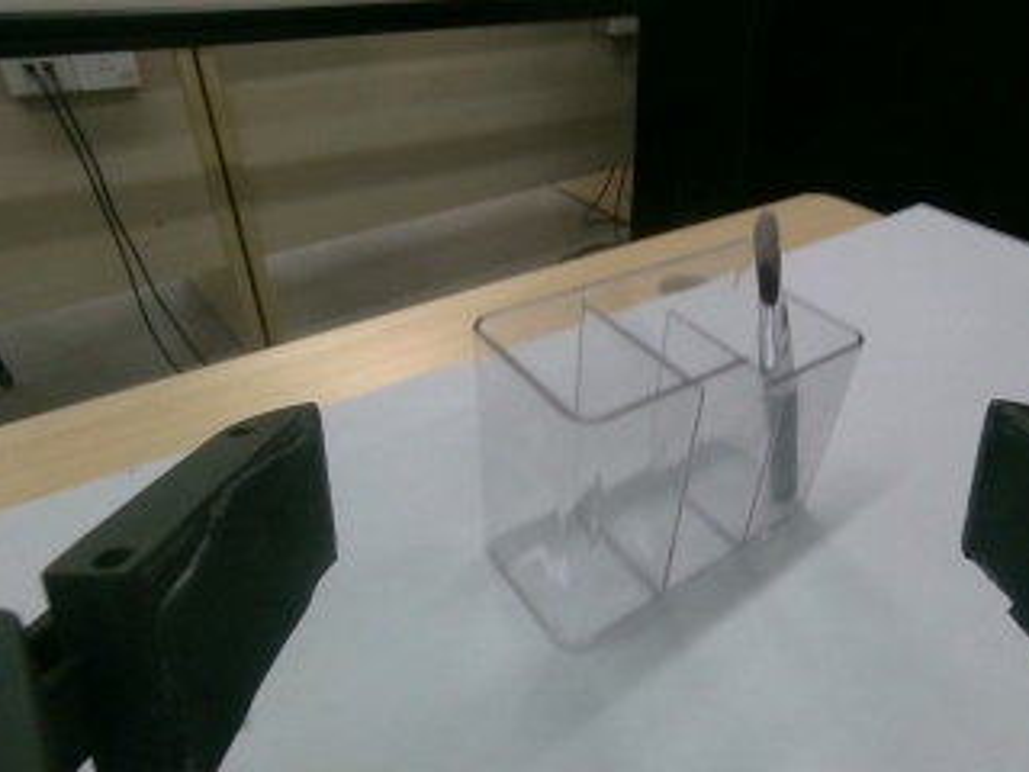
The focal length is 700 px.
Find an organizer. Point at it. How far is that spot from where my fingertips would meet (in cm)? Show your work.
Where the fingertips would meet: pixel (635, 432), depth ≈ 11.4 cm
Organizer: pixel (654, 445), depth ≈ 19.7 cm
Forward = object depth - fingertip depth = 19.7 - 11.4 = 8.3 cm
Right of the fingertips ≈ 1.2 cm
Down from the fingertips ≈ 0.9 cm
Distance = sqrt(forward^2 + right^2 + down^2) = sqrt(8.3^2 + 1.2^2 + 0.9^2) = 8.4 cm
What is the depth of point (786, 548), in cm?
27.7
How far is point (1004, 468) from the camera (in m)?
0.080
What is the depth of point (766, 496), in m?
0.262
